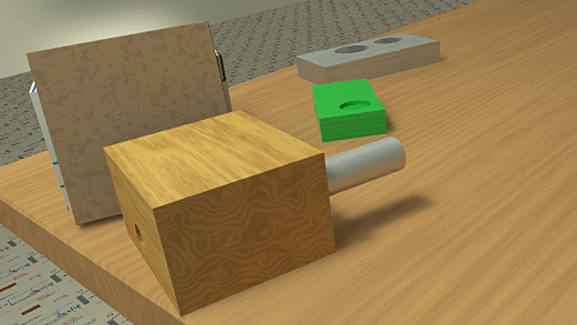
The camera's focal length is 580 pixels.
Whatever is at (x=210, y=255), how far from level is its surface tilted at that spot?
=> 90°
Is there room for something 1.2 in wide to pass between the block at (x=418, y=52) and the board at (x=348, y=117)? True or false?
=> true
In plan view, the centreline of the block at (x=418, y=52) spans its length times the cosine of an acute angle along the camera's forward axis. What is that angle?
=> 71°
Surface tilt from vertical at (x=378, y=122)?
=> 0°
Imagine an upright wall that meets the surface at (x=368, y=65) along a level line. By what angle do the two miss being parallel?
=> 0°
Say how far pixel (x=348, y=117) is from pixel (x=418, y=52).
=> 7.5 in
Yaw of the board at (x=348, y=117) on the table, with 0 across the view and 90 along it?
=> 89°
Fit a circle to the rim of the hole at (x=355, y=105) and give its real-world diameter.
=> 0.9 in
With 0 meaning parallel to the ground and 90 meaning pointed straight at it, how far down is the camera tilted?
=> 22°
